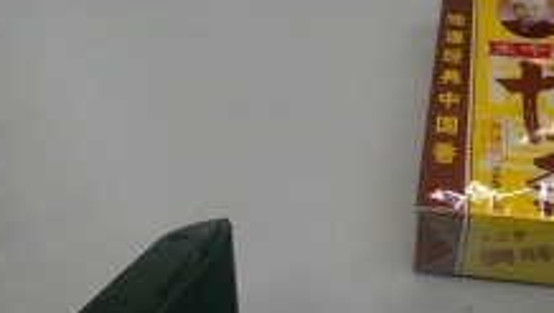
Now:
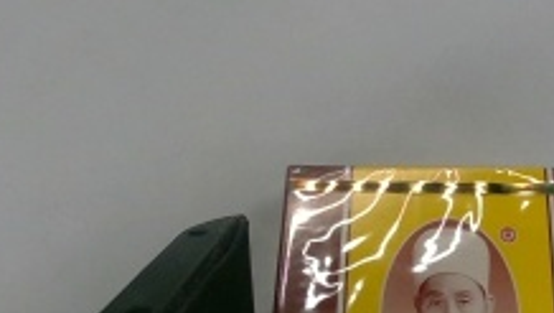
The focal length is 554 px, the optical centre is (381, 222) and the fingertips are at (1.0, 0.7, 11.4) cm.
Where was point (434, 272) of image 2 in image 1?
[520, 1]
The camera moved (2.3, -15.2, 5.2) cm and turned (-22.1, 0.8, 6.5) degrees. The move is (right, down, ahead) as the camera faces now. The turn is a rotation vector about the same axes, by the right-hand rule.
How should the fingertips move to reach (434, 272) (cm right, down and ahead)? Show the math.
In image 1: (520, 1)
Lens distortion: small
Without the rotation = (520, 1) rotated by (22.1, -0.8, -6.5) degrees = (503, -329)
Disparity in y = -329 − 272 = -601 px
Pixels from centre = -329 − 222 = -551 px
Depth = (focal length × move down − pixels from centre × move ahead) / disparity = (554 × (-15.2) − (-551) × 5.2) / (-601) = (-8420.8 − (-2865.2)) / (-601) = -5555.6 / (-601) = 9.2 cm
Right of the camera = (x − centre x) × depth / focal length = (434 − 381) × 9.2 / 554 = 0.9 cm
Down from the camera = (y − centre y) × depth / focal length = (272 − 222) × 9.2 / 554 = 0.8 cm
Offset = (right, down, depth) − fingertips = (0.9, 0.8, 9.2) − (1.0, 0.7, 11.4) = (-0.1, 0.1, -2.2) cm
If I closed now, would that point be between the fingertips? yes
